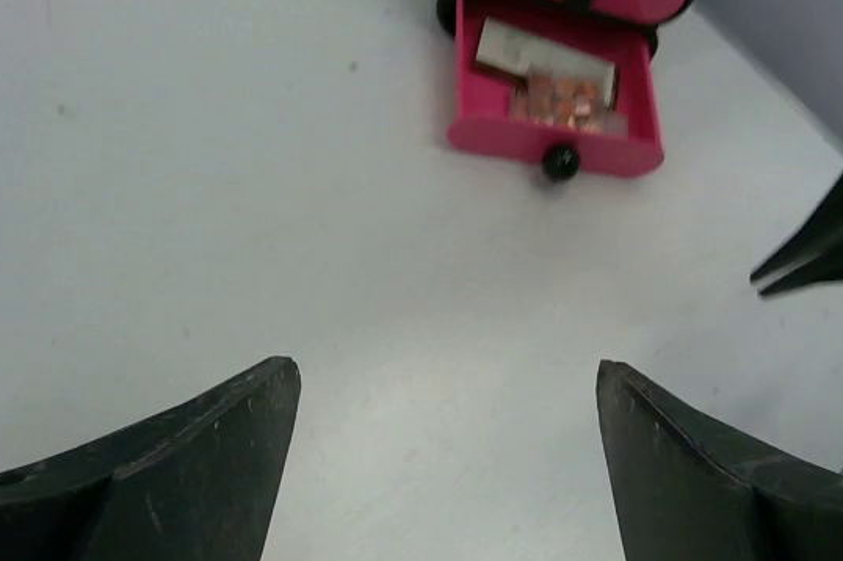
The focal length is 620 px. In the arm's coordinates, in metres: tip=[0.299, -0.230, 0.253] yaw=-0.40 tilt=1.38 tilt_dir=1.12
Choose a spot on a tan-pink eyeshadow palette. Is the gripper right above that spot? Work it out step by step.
Tan-pink eyeshadow palette: at (568, 96)
Where the gripper would land: (340, 521)
Offset right in the image ≈ 0.146 m
Offset up in the image ≈ 0.336 m
Image right, in the arm's axes = (cos(yaw), sin(yaw)) = (cos(-0.40), sin(-0.40)) = (0.921, -0.389)
Image up, in the arm's axes = (-sin(yaw), cos(yaw)) = (0.389, 0.921)
Move = offset right · image right + offset up · image up = 0.146 · (0.921, -0.389) + 0.336 · (0.389, 0.921) = (0.265, 0.253) m
New position = tip + move = (0.299, -0.230) + (0.265, 0.253) = (0.564, 0.023) m
Length of the move = √(0.265² + 0.253²) = 0.366 m
Lined up (within 0.02 m)? 0.366 ≥ 0.02, so no
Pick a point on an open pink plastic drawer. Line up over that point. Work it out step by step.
Open pink plastic drawer: at (502, 143)
Where the gripper would land: (340, 521)
Offset right in the image ≈ 0.091 m
Offset up in the image ≈ 0.278 m
Image right, in the arm's axes = (cos(yaw), sin(yaw)) = (cos(-0.40), sin(-0.40)) = (0.921, -0.389)
Image up, in the arm's axes = (-sin(yaw), cos(yaw)) = (0.389, 0.921)
Move = offset right · image right + offset up · image up = 0.091 · (0.921, -0.389) + 0.278 · (0.389, 0.921) = (0.192, 0.221) m
New position = tip + move = (0.299, -0.230) + (0.192, 0.221) = (0.491, -0.009) m
Length of the move = √(0.192² + 0.221²) = 0.293 m
Already lined up (within 0.02 m)? 0.293 ≥ 0.02, so no
